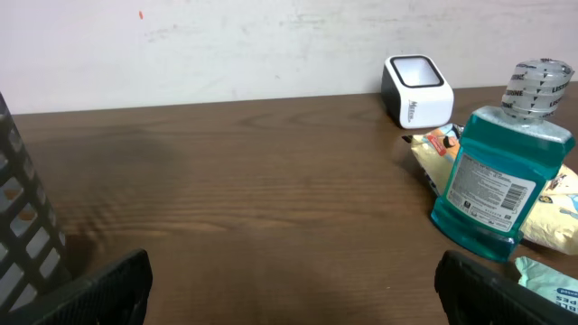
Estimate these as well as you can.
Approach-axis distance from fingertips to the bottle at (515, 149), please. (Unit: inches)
5.3 in.
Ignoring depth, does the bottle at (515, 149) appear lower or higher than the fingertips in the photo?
Higher.
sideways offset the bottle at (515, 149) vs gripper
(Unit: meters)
0.172 m to the right.
